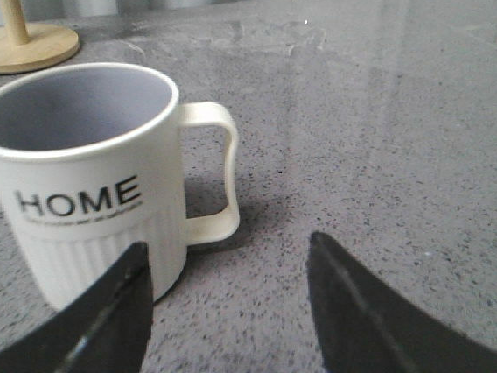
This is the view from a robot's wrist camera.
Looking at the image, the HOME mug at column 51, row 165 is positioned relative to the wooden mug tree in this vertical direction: down.
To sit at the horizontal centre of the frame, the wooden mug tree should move right.
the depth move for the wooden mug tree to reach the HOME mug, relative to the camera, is closer
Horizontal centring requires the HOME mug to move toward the right.
